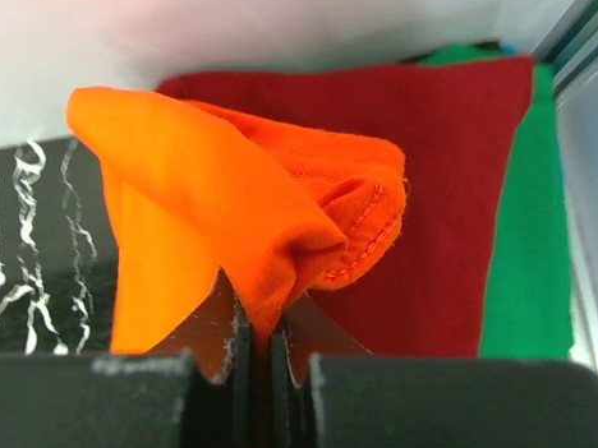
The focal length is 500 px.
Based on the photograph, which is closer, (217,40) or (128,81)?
(217,40)

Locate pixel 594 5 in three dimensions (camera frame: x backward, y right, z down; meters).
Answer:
(-0.300, 0.175, -0.130)

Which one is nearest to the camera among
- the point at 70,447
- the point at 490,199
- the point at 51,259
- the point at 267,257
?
the point at 70,447

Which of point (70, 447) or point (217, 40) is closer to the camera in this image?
point (70, 447)

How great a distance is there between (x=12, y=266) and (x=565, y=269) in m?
0.413

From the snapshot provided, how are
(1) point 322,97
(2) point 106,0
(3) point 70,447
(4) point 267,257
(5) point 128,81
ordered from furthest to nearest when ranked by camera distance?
(5) point 128,81 → (1) point 322,97 → (2) point 106,0 → (4) point 267,257 → (3) point 70,447

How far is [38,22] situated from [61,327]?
241 mm

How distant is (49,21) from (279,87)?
137 millimetres

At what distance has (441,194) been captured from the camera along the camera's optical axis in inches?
11.11

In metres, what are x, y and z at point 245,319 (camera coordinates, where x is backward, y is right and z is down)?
(-0.095, -0.010, 0.018)

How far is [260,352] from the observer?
0.094m

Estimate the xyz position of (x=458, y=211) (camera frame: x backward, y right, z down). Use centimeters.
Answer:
(-28.3, 8.8, -0.7)

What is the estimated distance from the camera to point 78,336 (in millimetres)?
391

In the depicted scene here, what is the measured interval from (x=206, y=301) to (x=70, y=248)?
342 millimetres

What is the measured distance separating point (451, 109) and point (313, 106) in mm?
80

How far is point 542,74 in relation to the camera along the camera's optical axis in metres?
0.331

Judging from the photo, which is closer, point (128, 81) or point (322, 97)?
point (322, 97)

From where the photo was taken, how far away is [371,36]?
0.318 meters

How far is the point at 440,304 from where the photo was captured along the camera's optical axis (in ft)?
0.955

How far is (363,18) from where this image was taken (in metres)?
0.296

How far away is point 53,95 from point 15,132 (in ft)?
0.269

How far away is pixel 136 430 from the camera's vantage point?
1.22 inches

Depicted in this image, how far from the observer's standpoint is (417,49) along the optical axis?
34.5 cm
